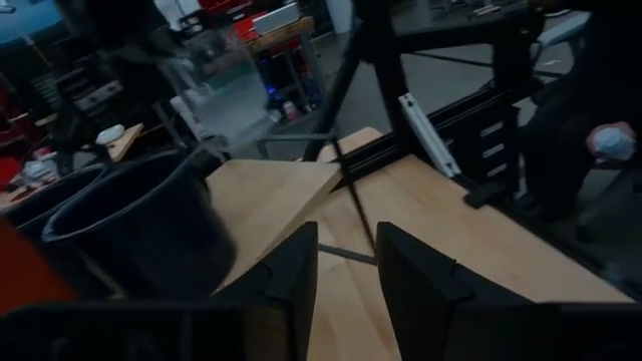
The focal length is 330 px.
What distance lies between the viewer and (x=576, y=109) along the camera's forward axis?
100.2 cm

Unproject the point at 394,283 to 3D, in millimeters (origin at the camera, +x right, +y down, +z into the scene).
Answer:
(19, 26, 86)

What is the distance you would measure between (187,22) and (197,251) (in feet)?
0.930

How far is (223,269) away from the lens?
0.799 feet

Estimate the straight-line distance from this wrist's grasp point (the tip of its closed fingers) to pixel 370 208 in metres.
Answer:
0.391

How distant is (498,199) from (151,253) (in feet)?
1.285

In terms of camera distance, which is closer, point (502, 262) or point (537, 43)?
point (502, 262)

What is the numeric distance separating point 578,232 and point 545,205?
0.518 ft

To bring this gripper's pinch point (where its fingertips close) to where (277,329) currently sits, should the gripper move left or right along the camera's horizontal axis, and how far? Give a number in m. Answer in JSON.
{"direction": "left", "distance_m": 0.017}

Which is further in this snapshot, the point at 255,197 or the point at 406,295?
the point at 255,197

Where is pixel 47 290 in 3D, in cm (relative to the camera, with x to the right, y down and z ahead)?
(-14.2, 5.5, 16.5)

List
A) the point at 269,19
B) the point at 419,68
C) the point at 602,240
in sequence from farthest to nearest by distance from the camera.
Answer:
the point at 419,68
the point at 269,19
the point at 602,240

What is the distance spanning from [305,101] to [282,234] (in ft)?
9.710

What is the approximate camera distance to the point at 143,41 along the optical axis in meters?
0.354

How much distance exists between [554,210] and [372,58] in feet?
3.721

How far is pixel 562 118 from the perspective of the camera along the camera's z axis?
3.359 ft

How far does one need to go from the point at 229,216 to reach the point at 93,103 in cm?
17.2

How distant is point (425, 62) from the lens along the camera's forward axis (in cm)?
351.1

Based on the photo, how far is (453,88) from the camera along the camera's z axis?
266.4 centimetres

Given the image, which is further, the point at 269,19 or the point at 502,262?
the point at 269,19

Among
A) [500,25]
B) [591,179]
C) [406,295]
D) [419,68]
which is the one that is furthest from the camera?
[419,68]

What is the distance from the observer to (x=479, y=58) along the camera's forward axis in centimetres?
305.4

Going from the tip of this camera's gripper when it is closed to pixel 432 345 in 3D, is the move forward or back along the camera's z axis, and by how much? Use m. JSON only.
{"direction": "back", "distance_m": 0.044}

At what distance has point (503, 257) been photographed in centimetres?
34.2

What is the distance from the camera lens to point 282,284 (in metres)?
0.065

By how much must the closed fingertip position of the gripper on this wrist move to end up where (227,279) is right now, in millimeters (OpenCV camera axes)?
(-82, 52, 133)

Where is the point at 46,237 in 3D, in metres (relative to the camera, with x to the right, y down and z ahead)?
(-0.164, 0.032, 0.190)
